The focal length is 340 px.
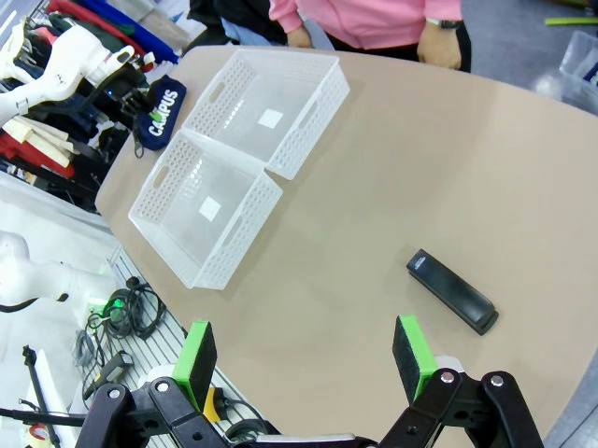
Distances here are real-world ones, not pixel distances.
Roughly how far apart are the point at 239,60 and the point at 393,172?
1.420ft

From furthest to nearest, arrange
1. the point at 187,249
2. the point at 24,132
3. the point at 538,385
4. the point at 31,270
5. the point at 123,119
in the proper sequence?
the point at 123,119 → the point at 24,132 → the point at 31,270 → the point at 187,249 → the point at 538,385

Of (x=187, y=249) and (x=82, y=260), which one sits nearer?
(x=187, y=249)

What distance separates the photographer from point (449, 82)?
0.46 meters

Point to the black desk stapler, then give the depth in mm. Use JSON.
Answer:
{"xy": [453, 290], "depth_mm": 334}

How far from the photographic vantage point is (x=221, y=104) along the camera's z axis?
2.227 ft

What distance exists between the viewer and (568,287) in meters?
0.29

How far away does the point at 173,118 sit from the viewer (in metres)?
0.82

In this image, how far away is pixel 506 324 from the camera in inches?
12.65

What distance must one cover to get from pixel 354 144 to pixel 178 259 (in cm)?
35.5

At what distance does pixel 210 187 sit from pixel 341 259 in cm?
32.3

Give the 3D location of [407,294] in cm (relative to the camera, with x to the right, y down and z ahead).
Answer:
(13.2, 7.8, 39.5)

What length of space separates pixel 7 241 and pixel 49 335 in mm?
1216

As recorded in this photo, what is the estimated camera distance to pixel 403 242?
1.376 ft

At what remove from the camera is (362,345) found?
402 mm

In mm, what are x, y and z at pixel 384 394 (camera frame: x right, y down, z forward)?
(102, 197, 366)

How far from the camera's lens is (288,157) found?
20.03 inches

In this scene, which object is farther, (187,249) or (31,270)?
(31,270)
